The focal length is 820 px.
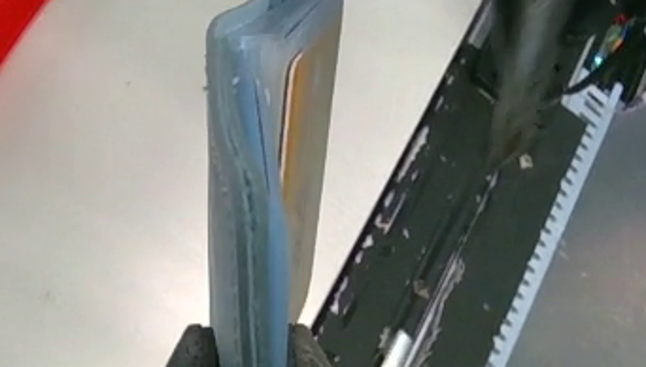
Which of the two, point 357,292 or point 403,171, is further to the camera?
point 403,171

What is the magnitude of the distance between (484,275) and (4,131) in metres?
0.32

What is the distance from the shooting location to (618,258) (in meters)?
0.61

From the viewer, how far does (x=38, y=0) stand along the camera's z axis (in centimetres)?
44.2

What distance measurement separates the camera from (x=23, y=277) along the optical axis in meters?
0.43

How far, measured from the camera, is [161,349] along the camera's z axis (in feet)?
1.49

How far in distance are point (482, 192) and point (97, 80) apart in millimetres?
268

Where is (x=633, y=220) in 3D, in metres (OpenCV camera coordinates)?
(0.230, 0.028, 0.624)

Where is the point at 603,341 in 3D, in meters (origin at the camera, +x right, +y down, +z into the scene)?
(0.197, 0.112, 0.585)

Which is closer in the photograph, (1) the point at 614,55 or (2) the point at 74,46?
(2) the point at 74,46

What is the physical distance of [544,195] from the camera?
0.59m

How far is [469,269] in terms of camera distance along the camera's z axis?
551mm

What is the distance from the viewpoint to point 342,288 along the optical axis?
510mm

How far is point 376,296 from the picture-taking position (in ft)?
1.70

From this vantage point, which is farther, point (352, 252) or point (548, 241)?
point (548, 241)

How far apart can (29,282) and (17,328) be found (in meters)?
0.03

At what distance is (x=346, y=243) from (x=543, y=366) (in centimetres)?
16.4
